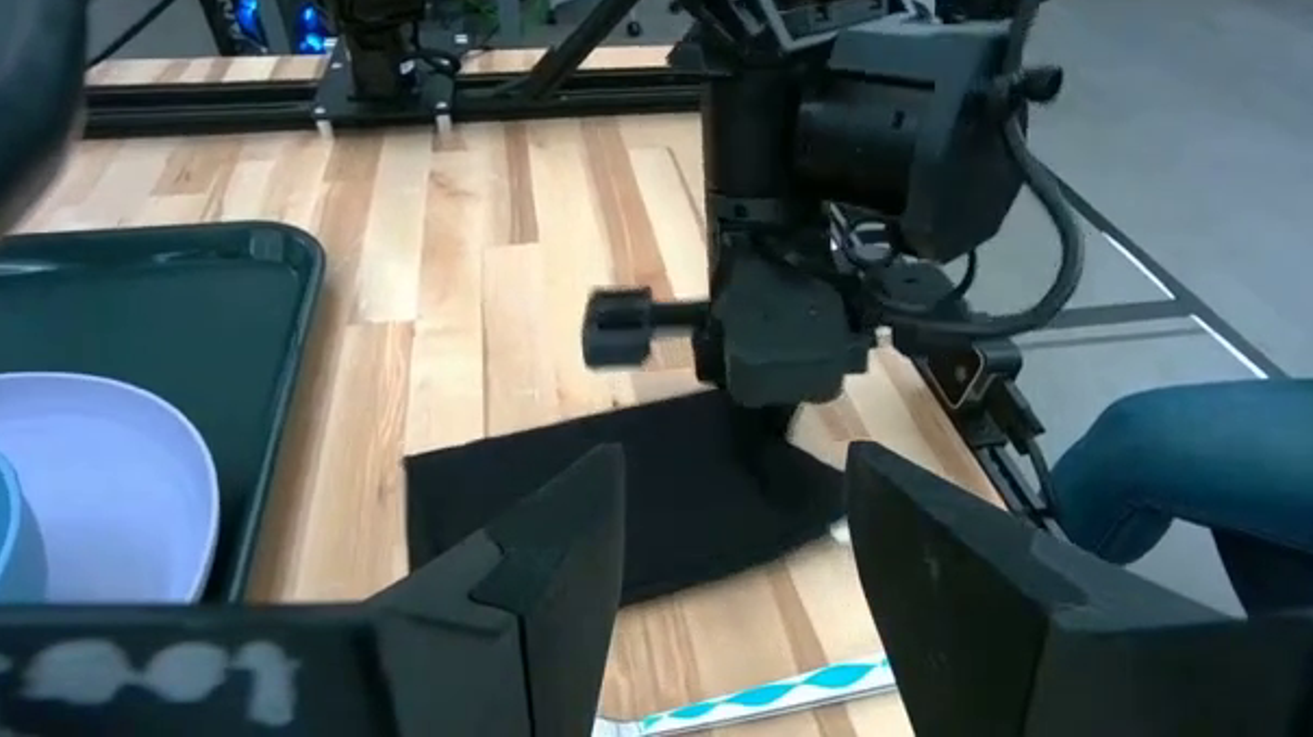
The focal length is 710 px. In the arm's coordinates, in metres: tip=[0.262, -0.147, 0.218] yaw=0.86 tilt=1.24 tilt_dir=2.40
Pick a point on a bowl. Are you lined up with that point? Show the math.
Bowl: at (105, 453)
Going straight down, the gripper lands: below the image
Gap right in the image ≈ -0.288 m
Gap up in the image ≈ 0.172 m
Image right, in the arm's axes = (cos(yaw), sin(yaw)) = (cos(0.86), sin(0.86)) = (0.652, 0.758)
Image up, in the arm's axes = (-sin(yaw), cos(yaw)) = (-0.758, 0.652)
Move = gap right × image right + gap up × image up = -0.288 × (0.652, 0.758) + 0.172 × (-0.758, 0.652) = (-0.318, -0.106) m
New position = tip + move = (0.262, -0.147) + (-0.318, -0.106) = (-0.056, -0.253) m
Distance to move = √((-0.318)² + (-0.106)²) = 0.335 m
Lined up (within 0.02 m)? 0.335 ≥ 0.02, so no
